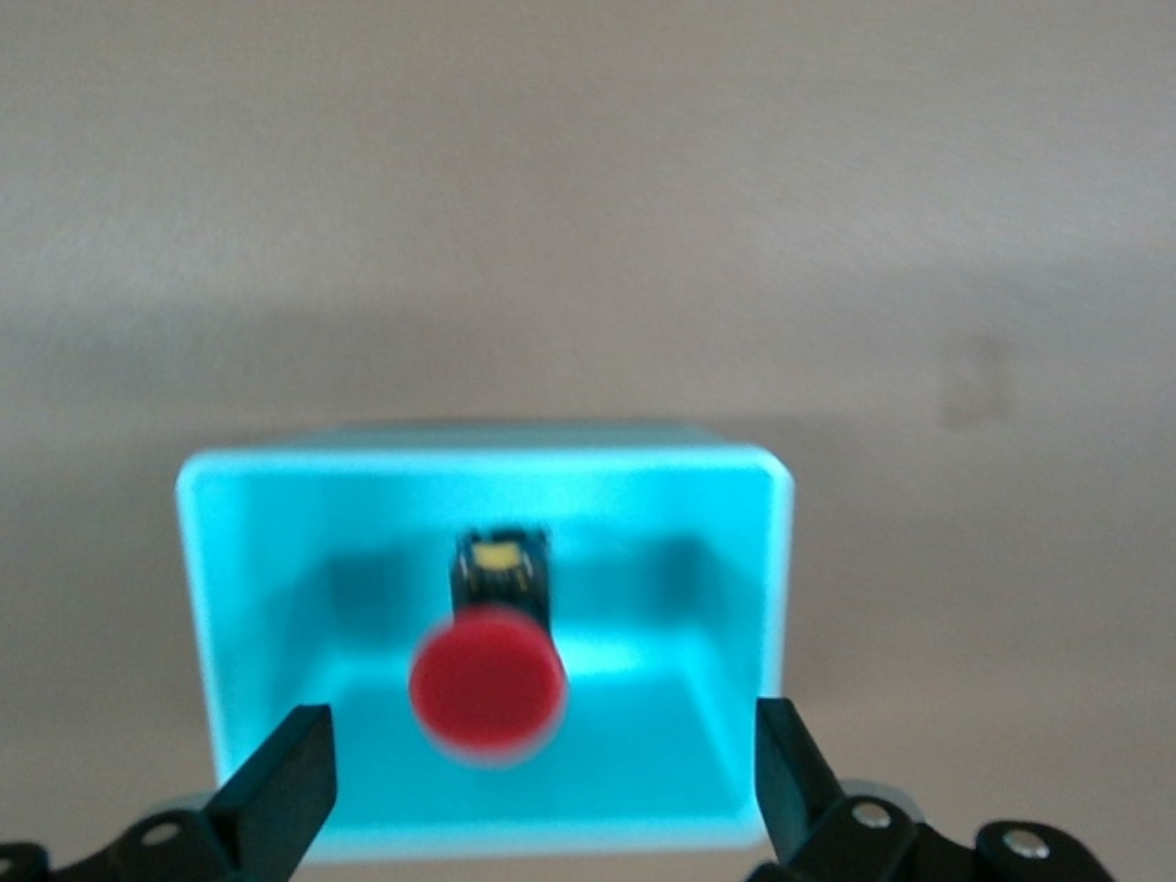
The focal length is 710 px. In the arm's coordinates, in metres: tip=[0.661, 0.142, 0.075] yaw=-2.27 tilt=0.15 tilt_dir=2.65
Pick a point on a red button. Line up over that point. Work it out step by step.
Red button: pixel (487, 684)
Spot straight below the gripper: (549, 712)
Offset right in the picture ≈ -0.014 m
Offset up in the picture ≈ 0.008 m
Picture right, in the arm's axes = (cos(yaw), sin(yaw)) = (cos(-2.27), sin(-2.27)) = (-0.644, -0.765)
Picture up, in the arm's axes = (-sin(yaw), cos(yaw)) = (0.765, -0.644)
Move = offset right × picture right + offset up × picture up = -0.014 × (-0.644, -0.765) + 0.008 × (0.765, -0.644) = (0.015, 0.006) m
New position = tip + move = (0.661, 0.142) + (0.015, 0.006) = (0.676, 0.148) m
Length of the move = √(0.015² + 0.006²) = 0.016 m
Lined up before the move (within 0.02 m)? 0.016 < 0.02, so yes
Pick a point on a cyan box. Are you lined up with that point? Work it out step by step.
Cyan box: pixel (320, 537)
Spot straight below the gripper: (549, 712)
Offset right in the picture ≈ -0.078 m
Offset up in the picture ≈ 0.017 m
Picture right, in the arm's axes = (cos(yaw), sin(yaw)) = (cos(-2.27), sin(-2.27)) = (-0.644, -0.765)
Picture up, in the arm's axes = (-sin(yaw), cos(yaw)) = (0.765, -0.644)
Move = offset right × picture right + offset up × picture up = -0.078 × (-0.644, -0.765) + 0.017 × (0.765, -0.644) = (0.063, 0.049) m
New position = tip + move = (0.661, 0.142) + (0.063, 0.049) = (0.724, 0.191) m
Length of the move = √(0.063² + 0.049²) = 0.080 m
Lined up (within 0.02 m)? 0.080 ≥ 0.02, so no
